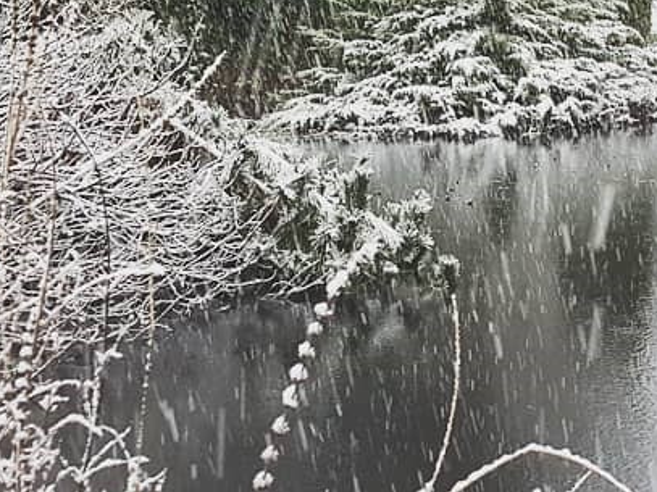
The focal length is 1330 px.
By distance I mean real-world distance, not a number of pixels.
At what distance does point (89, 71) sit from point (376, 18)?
36.8 ft

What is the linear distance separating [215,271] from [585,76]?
11.8 meters

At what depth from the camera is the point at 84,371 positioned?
732cm

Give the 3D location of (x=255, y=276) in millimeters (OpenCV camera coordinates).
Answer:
(-474, 205, 9097)

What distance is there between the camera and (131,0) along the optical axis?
11.1 m

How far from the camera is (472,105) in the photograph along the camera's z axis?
18525 millimetres

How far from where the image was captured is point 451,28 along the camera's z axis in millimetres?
18898

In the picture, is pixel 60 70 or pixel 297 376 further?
pixel 60 70

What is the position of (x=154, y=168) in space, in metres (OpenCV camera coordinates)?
(-1.05, -0.47, 8.37)

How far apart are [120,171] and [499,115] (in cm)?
1233

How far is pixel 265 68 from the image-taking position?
18513 millimetres

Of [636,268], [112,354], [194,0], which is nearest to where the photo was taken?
[112,354]

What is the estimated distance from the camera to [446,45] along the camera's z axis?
1857 centimetres

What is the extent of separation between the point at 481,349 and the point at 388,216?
1.86 m

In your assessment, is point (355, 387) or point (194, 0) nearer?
point (355, 387)

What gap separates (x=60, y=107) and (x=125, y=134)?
1.04 m

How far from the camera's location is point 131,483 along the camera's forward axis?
218 cm

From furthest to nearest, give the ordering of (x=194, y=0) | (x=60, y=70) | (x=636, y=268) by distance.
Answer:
1. (x=194, y=0)
2. (x=636, y=268)
3. (x=60, y=70)

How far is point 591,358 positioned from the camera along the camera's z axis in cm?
727

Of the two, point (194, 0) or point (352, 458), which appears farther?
point (194, 0)

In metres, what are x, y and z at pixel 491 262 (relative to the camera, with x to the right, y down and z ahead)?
(1.22, 0.12, 9.96)

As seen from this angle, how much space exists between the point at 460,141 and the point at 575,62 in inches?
109

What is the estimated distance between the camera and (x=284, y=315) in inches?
336
